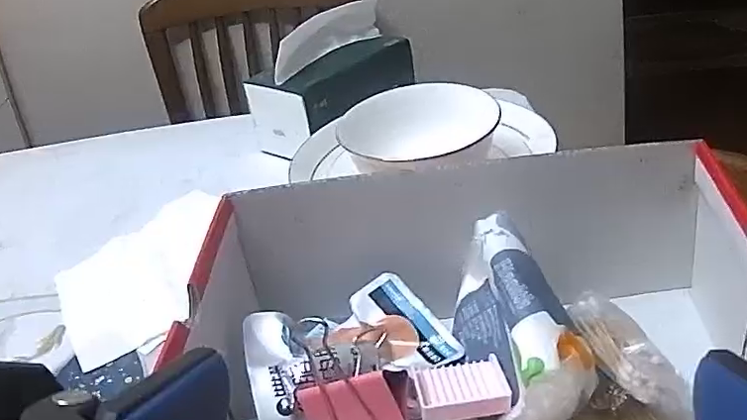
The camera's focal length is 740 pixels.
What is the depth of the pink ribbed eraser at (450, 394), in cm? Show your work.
True size ≈ 4.4 cm
Edges: (416, 399), (509, 387)
Size in pixels = √((509 − 416)² + (399 − 387)²) = 94 px
Depth = focal length × true size / size in pixels = 740 × 4.4 / 94 = 34.6 cm
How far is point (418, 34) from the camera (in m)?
1.429
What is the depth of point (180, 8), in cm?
130.6
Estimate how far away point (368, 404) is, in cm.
33.6
